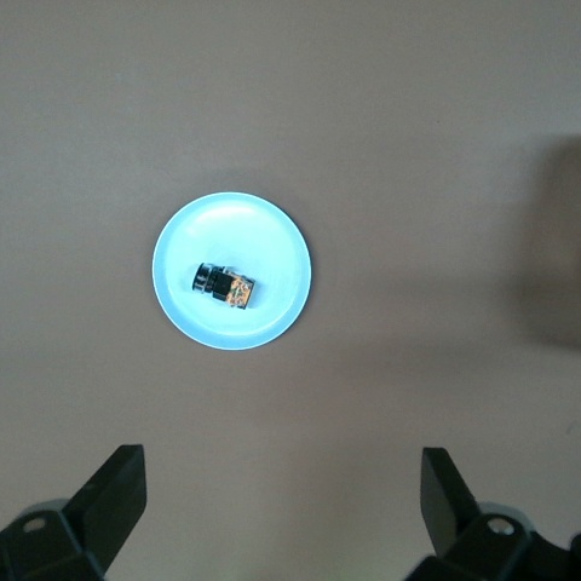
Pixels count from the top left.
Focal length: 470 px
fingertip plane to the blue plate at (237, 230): 15.8 inches
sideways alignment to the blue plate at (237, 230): Left: 3.1 inches
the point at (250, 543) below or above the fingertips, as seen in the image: Below
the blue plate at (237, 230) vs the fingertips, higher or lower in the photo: Higher
